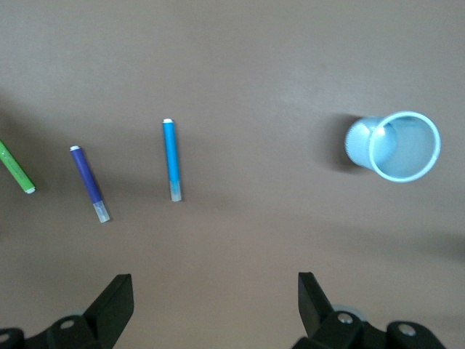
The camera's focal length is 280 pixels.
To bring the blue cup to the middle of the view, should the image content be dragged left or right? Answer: Left.
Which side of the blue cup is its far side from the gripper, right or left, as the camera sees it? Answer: Right.
